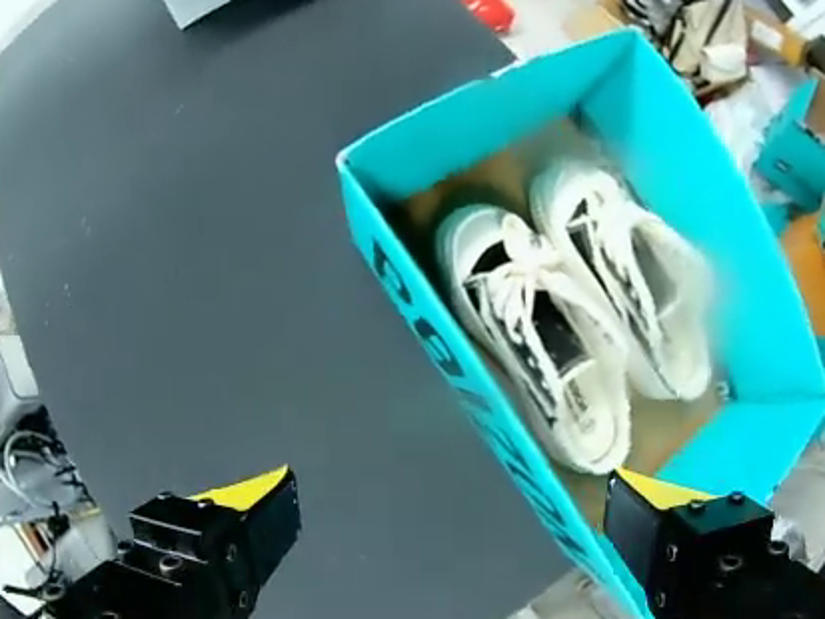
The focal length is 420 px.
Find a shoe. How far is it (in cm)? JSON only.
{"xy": [526, 336], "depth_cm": 29.6}
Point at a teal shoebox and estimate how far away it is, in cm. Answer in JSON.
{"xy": [610, 90], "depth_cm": 34.6}
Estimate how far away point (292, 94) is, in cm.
37.4
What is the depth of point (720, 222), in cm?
32.7
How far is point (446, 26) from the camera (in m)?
0.412
